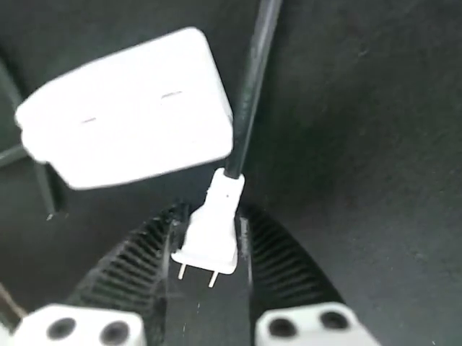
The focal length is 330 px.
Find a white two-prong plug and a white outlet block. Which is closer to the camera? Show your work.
White two-prong plug: at (212, 233), depth: about 11.4 cm
White outlet block: at (130, 115), depth: about 9.1 cm
Compare the depths: 9.1 < 11.4
Closer to the camera: white outlet block
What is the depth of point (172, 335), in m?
0.180
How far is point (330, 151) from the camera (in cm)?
10.8
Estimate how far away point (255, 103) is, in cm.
9.6
